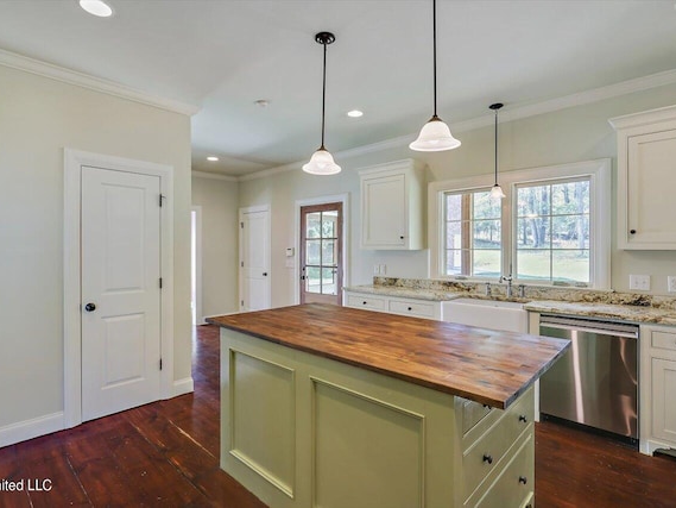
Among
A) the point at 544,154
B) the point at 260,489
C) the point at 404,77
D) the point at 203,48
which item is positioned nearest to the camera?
the point at 260,489

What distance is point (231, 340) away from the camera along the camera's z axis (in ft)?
6.92

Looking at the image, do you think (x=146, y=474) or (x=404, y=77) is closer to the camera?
(x=146, y=474)

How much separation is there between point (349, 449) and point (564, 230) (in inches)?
111

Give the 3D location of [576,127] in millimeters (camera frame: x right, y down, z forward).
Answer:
(2025, -1070, 3184)

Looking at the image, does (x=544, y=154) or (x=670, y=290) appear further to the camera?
(x=544, y=154)

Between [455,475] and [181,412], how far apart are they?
2526mm

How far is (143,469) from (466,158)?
3769 mm

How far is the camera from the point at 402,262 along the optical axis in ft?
14.1

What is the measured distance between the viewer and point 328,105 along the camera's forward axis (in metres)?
3.35

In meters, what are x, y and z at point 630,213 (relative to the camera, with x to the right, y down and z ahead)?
(2.11, -0.29, 2.72)

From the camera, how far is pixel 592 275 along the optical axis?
3140mm

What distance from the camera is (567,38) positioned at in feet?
7.59

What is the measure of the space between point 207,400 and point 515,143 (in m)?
3.68

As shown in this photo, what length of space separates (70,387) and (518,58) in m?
3.99

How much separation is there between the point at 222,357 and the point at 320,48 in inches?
80.5

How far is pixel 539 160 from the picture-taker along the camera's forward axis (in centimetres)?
338

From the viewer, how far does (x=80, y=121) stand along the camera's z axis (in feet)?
9.06

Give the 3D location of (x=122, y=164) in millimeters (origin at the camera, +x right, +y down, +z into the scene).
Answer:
(-1761, -729, 2972)

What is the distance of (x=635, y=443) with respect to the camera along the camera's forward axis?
2537 mm

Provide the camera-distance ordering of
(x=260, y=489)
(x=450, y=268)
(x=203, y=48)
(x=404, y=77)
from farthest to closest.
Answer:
(x=450, y=268) > (x=404, y=77) > (x=203, y=48) > (x=260, y=489)

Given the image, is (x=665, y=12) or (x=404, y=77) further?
(x=404, y=77)

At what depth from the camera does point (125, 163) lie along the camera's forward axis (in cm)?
299
